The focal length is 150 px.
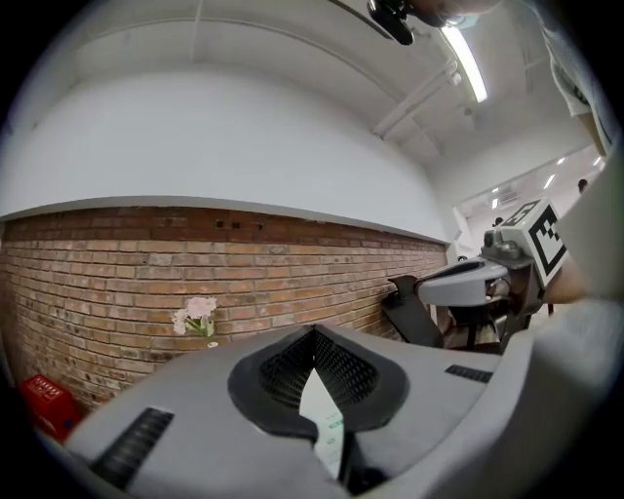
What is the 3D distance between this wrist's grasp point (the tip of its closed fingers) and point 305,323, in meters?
0.682

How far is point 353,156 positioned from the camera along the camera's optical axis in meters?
1.098

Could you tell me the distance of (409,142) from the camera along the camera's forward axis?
198.2 centimetres

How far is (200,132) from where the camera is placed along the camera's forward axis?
1.736ft

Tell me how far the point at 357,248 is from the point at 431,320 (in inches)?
32.54

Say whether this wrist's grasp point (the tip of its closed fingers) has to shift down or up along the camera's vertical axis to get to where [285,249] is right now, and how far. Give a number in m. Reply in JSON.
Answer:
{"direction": "up", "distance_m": 0.048}

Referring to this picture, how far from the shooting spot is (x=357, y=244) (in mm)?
1029

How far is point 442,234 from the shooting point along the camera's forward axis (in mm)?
1865

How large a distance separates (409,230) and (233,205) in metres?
1.394

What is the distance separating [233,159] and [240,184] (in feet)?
0.525

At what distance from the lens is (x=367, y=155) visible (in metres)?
1.230

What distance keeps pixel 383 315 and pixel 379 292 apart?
17.6 centimetres

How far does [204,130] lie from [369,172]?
122.0cm

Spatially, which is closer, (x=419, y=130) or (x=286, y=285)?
(x=286, y=285)

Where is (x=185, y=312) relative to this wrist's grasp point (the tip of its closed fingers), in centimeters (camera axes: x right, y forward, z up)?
(-42.7, 25.8, -15.5)

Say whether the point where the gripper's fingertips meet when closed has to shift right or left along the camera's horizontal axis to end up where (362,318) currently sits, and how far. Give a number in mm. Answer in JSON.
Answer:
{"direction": "right", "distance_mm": 310}

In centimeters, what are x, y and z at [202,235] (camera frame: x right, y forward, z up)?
(-51.3, 58.0, 6.3)

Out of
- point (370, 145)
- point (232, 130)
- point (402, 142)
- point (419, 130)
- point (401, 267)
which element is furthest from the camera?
point (402, 142)

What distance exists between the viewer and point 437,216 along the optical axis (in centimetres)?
193.9

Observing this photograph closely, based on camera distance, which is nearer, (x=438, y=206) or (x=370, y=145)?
(x=370, y=145)

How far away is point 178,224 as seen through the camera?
1.748ft

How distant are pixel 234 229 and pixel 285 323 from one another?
51.7 cm

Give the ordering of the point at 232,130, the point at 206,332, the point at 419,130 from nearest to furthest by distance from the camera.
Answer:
the point at 206,332 → the point at 232,130 → the point at 419,130

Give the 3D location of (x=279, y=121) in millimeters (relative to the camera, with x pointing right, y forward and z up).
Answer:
(-235, 805, 880)

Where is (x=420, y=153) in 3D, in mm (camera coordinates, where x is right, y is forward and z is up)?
(2096, 2188, 1877)

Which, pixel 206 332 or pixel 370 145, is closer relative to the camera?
pixel 206 332

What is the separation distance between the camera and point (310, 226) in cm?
87.5
